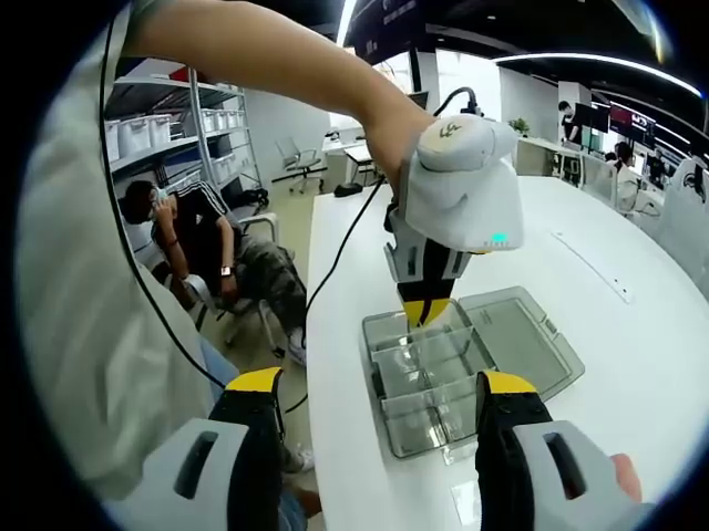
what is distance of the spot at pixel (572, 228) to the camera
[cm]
46.9 cm
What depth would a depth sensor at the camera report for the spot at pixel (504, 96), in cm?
318.8 cm
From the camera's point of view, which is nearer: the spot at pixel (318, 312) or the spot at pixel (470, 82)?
the spot at pixel (318, 312)
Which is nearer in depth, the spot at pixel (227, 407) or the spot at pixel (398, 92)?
the spot at pixel (227, 407)
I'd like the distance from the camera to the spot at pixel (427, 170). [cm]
9.7 cm
